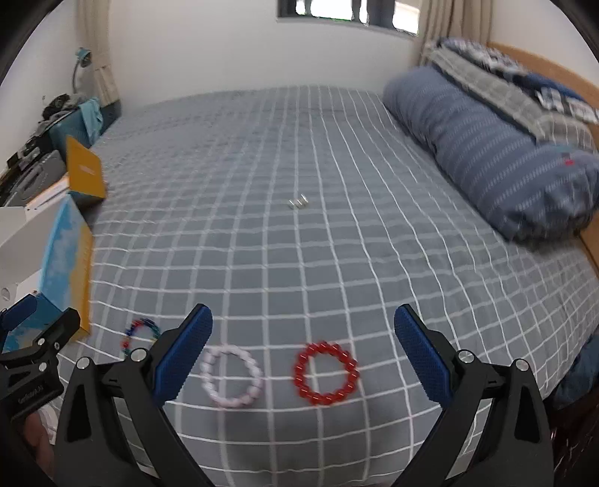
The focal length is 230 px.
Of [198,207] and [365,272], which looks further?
[198,207]

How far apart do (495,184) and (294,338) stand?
1.534 ft

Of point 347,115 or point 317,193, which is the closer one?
point 317,193

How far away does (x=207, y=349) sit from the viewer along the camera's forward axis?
0.23 m

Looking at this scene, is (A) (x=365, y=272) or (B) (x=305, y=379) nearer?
(B) (x=305, y=379)

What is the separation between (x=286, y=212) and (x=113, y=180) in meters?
0.57

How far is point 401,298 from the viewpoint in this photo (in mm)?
289

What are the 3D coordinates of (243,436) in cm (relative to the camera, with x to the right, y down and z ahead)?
(-6.2, 19.3, 16.5)

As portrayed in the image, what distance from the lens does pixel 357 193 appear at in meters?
0.45

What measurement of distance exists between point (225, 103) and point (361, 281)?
0.99 metres

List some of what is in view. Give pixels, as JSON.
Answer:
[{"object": "pale pink bead bracelet", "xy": [231, 375]}, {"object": "red bead bracelet", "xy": [325, 373]}]

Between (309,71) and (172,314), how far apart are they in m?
1.17

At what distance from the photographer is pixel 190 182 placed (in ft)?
1.54

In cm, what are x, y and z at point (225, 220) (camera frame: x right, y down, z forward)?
(-13.8, -4.2, 37.9)

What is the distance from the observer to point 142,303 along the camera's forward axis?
0.853ft

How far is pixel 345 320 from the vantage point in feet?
0.88

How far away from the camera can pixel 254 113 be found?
2.624ft

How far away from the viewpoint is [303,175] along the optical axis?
19.62 inches
